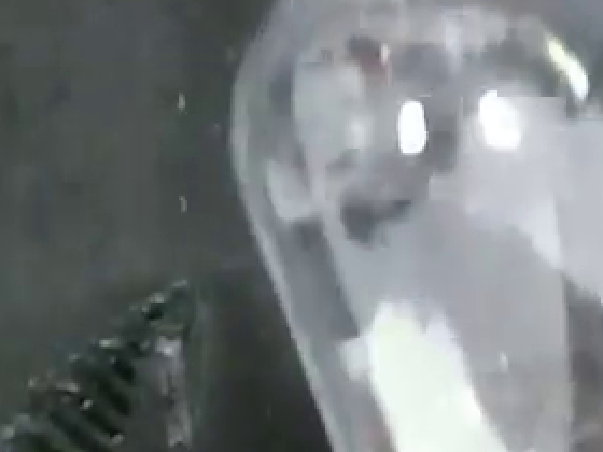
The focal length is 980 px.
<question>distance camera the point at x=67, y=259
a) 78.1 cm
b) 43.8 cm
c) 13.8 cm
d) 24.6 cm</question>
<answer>c</answer>
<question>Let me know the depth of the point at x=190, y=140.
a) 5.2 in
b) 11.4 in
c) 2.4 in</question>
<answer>a</answer>
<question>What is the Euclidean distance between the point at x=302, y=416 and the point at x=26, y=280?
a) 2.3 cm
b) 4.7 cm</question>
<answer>b</answer>
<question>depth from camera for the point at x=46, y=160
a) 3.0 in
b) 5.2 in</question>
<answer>b</answer>
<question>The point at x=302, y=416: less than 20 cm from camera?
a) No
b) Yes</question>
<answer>b</answer>
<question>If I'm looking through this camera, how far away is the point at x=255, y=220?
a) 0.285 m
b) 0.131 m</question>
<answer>b</answer>
